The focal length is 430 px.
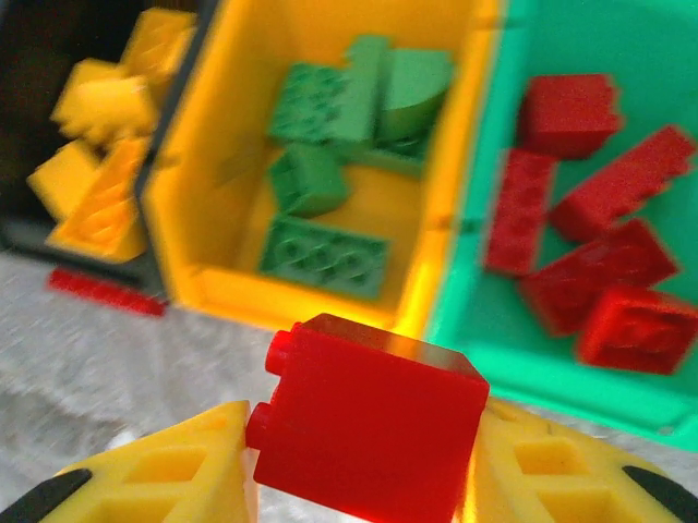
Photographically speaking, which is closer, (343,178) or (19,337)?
(343,178)

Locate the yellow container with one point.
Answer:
[315,308]

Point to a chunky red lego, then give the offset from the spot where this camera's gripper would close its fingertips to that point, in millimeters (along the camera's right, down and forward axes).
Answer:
(365,421), offset (2, -7, -17)

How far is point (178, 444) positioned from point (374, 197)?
0.187 m

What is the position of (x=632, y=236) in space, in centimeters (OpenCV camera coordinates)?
(13.3, -1.2, 19.9)

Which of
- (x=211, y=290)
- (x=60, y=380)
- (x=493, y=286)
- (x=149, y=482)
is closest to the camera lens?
(x=149, y=482)

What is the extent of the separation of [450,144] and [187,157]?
0.112 m

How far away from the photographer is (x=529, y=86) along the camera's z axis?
0.698 ft

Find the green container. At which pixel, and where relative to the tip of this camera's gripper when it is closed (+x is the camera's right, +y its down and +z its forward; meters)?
(567, 387), offset (0.086, 0.015, 0.075)

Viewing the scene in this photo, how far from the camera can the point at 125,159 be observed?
214 mm

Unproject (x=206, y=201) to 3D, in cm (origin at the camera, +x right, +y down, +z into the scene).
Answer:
(-7.0, -3.0, 20.6)

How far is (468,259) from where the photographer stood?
153 mm

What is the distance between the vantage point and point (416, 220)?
0.772 ft

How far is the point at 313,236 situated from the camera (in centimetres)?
22.0

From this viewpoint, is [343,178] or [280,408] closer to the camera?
[280,408]

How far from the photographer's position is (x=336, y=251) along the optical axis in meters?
0.217

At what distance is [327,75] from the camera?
23.9 cm

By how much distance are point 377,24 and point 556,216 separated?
134 mm

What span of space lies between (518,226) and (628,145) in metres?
0.083

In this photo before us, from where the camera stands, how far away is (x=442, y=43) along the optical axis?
212 mm
